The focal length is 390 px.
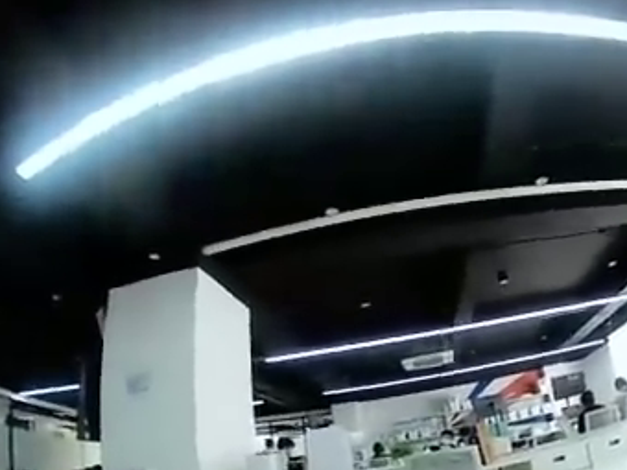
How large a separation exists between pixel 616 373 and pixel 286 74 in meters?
5.461

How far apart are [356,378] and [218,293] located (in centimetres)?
236.7

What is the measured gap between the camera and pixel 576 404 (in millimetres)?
3715

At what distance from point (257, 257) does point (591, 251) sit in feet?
11.991

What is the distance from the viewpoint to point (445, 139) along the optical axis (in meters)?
2.630

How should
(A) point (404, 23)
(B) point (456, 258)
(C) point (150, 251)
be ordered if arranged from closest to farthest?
(A) point (404, 23) → (C) point (150, 251) → (B) point (456, 258)

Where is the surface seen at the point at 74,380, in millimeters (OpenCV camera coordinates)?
(-2576, 1285, 3294)

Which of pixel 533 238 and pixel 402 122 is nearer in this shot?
pixel 402 122

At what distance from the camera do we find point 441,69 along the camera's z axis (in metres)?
2.182

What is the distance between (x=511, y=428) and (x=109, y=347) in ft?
15.018

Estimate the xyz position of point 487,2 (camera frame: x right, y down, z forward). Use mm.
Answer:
(829, -1333, 1712)

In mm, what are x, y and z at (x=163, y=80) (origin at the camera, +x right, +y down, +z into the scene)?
(-827, -841, 1856)

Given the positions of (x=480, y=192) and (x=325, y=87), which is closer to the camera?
(x=325, y=87)

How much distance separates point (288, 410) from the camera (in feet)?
16.777

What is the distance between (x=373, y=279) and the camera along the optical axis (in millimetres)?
3937

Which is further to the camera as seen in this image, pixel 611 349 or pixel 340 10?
pixel 611 349

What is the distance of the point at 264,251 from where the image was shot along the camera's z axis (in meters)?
3.478

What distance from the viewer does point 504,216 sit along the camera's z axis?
3.194 metres

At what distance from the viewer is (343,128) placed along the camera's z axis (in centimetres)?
256.2

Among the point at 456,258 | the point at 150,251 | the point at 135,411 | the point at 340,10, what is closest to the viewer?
the point at 340,10

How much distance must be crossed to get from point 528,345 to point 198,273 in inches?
167.78

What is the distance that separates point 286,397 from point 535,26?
4907 mm

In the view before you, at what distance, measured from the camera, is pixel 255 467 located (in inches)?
90.94
